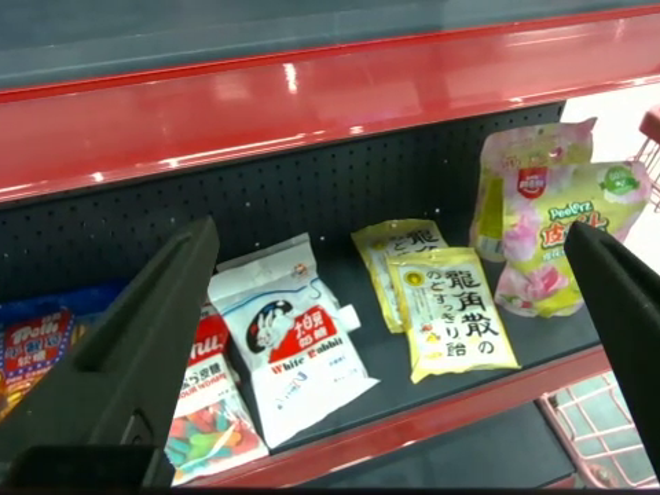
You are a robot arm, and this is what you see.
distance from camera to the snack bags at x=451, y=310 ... 573 mm
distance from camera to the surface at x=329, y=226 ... 682 mm
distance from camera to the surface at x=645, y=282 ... 100 mm
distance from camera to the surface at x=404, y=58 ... 205 mm
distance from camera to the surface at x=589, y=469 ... 812 mm
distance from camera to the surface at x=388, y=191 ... 673 mm
